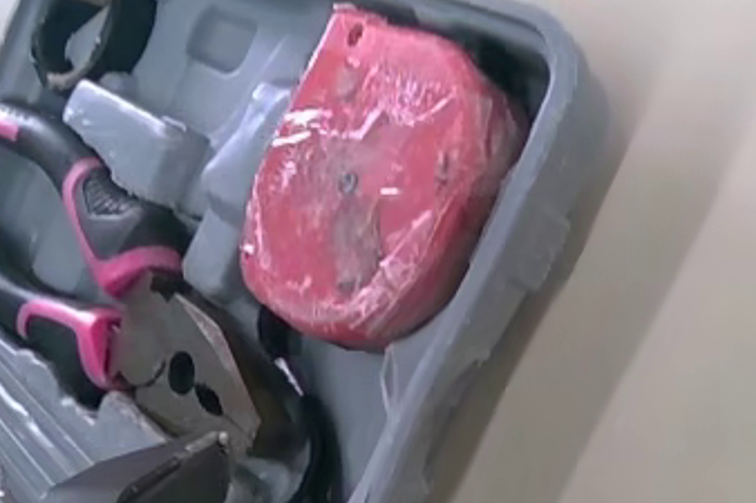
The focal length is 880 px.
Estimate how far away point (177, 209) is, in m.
0.208
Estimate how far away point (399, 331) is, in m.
0.148
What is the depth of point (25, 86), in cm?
25.6
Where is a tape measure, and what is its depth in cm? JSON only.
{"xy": [370, 175], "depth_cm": 15.3}
